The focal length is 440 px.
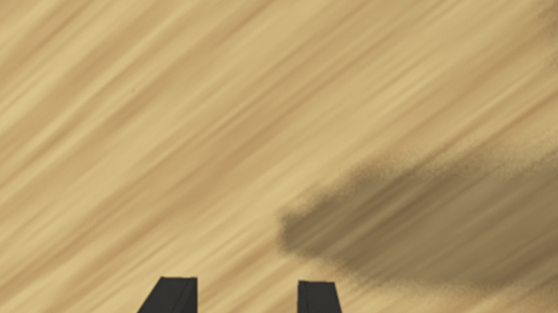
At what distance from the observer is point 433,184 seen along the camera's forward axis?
0.598 ft

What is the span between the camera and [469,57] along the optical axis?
173 mm

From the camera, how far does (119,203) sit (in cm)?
19.2

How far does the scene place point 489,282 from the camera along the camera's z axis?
188 mm

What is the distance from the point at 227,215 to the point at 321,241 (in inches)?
1.66

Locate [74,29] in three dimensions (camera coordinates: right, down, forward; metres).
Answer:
(-0.083, -0.052, 0.180)

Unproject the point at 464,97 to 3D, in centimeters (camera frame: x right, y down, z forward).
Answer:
(7.4, -2.3, 17.6)

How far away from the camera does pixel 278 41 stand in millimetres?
176

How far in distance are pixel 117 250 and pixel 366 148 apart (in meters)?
0.118

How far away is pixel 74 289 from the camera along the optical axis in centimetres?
20.0

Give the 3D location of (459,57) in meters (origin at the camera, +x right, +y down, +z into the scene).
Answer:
(0.071, -0.039, 0.173)

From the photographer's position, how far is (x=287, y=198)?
0.613 feet

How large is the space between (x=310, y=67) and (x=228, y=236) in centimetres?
8.0

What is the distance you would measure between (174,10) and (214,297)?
124mm

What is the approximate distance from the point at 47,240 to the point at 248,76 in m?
0.116

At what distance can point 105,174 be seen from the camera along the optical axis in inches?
7.47

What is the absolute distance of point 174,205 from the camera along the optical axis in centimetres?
19.0
